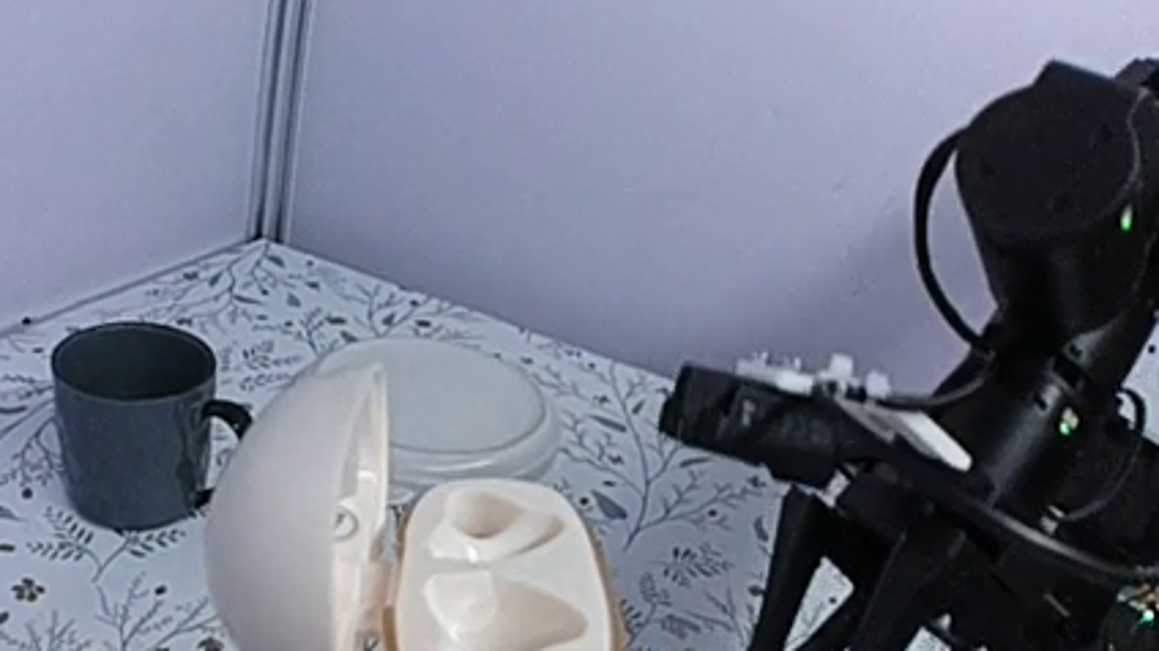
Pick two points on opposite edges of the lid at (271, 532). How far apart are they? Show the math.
Real size ≈ 1.6 cm
Edges: (206, 532), (381, 532)
Size in pixels = 381 − 206 = 175 px
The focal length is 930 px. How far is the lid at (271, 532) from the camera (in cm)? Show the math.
Distance = focal length × real size ÷ size in pixels = 930 × 1.6 ÷ 175 = 8.5 cm
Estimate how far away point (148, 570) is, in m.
0.45
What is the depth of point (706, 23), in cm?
72.0
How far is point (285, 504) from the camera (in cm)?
7.9
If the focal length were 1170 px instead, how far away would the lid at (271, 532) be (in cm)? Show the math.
Distance = focal length × real size ÷ size in pixels = 1170 × 1.6 ÷ 175 = 10.7 cm
